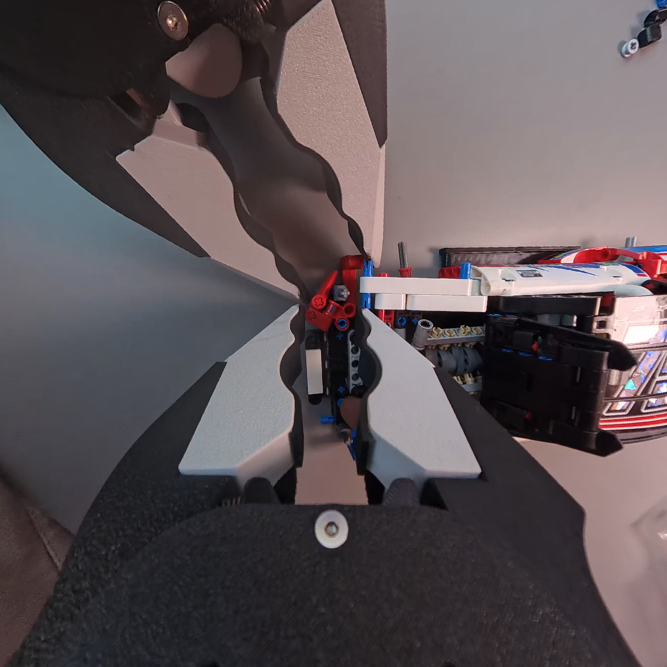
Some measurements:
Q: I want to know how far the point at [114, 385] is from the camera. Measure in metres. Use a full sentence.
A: In camera coordinates, the point at [114, 385] has a depth of 0.158 m.
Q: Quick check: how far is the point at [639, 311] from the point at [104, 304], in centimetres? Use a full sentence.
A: The segment joining the point at [639, 311] and the point at [104, 304] has a length of 26.0 cm.
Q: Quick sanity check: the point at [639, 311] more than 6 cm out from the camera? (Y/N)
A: Y.
